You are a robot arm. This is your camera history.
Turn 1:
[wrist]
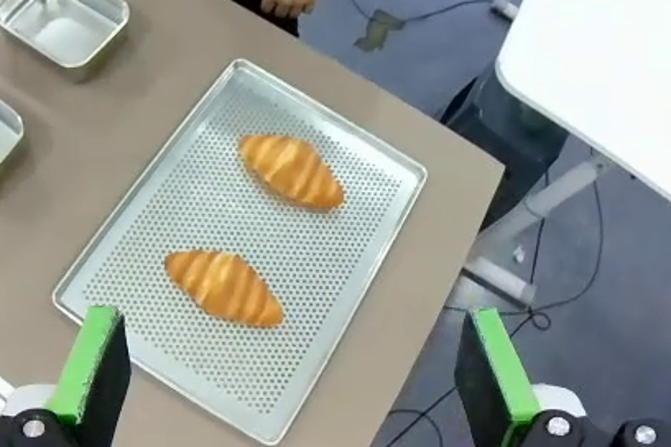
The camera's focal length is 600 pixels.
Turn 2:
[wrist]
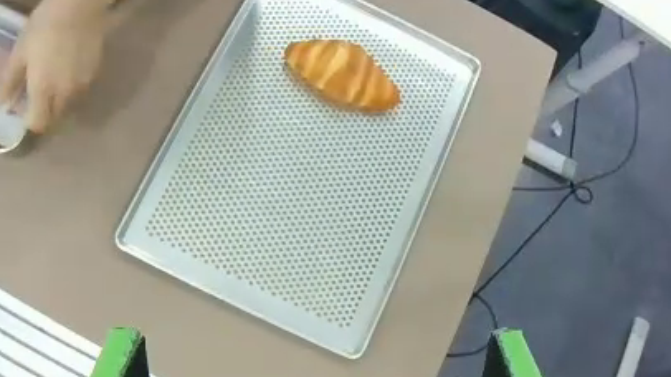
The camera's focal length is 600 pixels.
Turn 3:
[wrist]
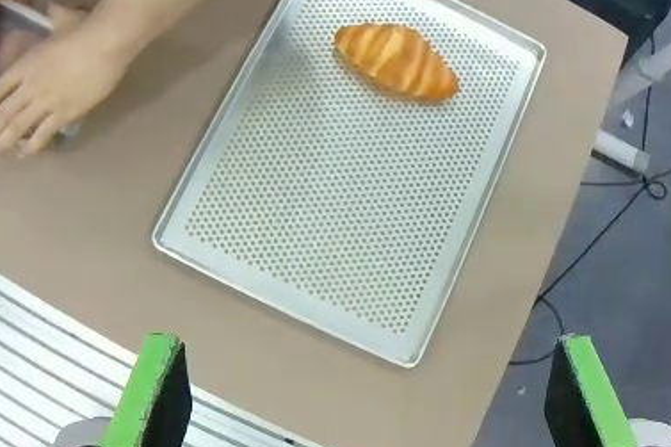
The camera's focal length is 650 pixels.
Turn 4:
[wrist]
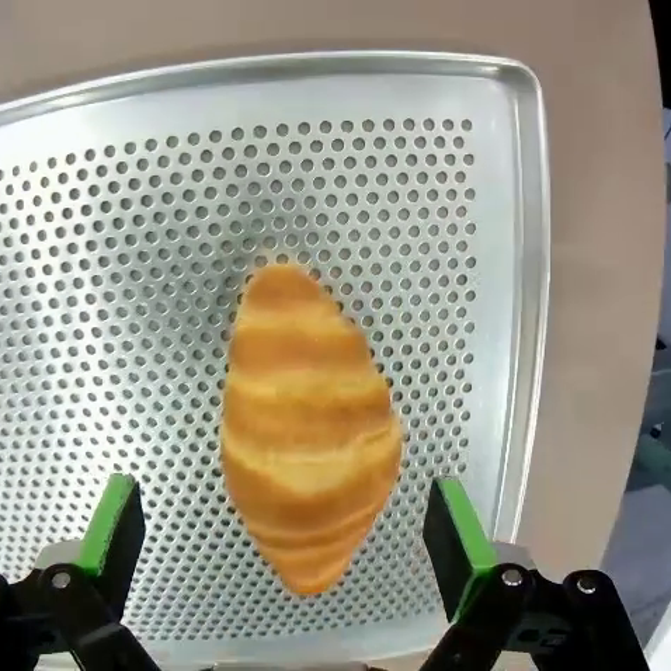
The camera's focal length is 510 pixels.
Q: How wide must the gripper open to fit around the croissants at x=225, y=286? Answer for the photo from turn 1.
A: 7.0 cm or so.
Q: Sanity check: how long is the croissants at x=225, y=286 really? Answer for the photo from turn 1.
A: I'd say 13.2 cm.
